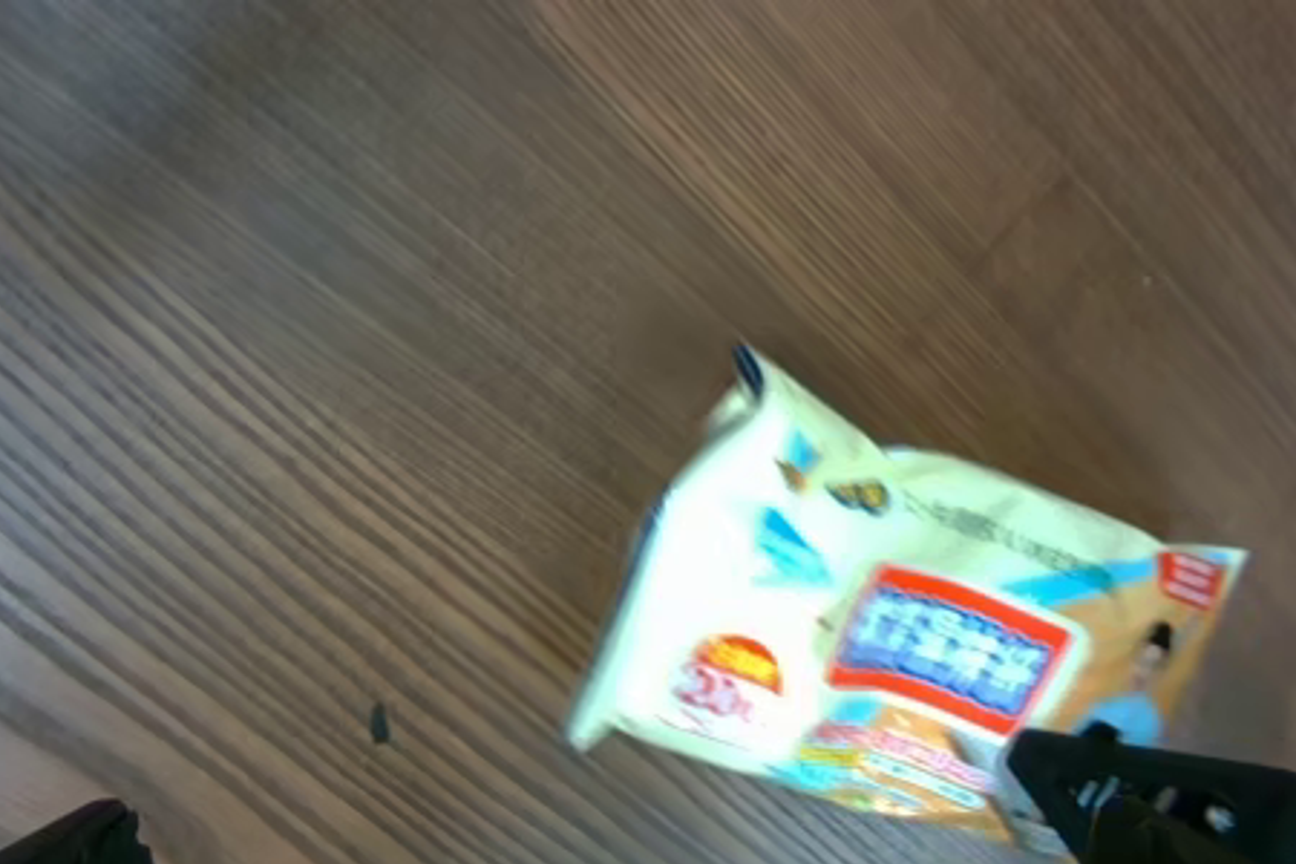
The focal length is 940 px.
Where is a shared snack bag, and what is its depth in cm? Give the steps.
Pixel: (888, 609)
Edges: (838, 801), (976, 465)
Size in the image = √((976 - 838)² + (801 - 465)²) = 363 px
True size ≈ 12.2 cm
Distance from the camera = focal length · true size / size in the image = 940 · 12.2 / 363 = 31.6 cm
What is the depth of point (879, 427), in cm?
31.4
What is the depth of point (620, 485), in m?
0.294
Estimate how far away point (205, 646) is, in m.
0.270
